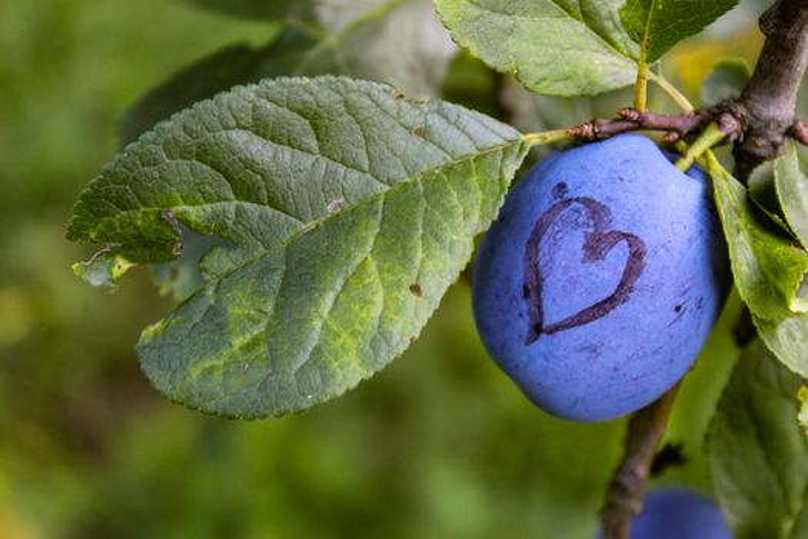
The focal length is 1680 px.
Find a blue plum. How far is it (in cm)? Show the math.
Location: (602, 279)
Endpoints: (550, 411), (651, 143)
Span in pixels = √((651 − 550)² + (411 − 143)²) = 286 px
Real span ≈ 4.1 cm
Depth = focal length × real span / span in pixels = 1680 × 4.1 / 286 = 24.1 cm
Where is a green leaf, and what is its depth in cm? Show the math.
Location: (300, 231)
Endpoints: (140, 339), (522, 139)
Span in pixels = √((522 − 140)² + (339 − 139)²) = 431 px
Real span ≈ 6.0 cm
Depth = focal length × real span / span in pixels = 1680 × 6.0 / 431 = 23.4 cm
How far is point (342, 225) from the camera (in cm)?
23.2
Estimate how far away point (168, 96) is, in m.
0.309
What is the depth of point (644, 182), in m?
0.236
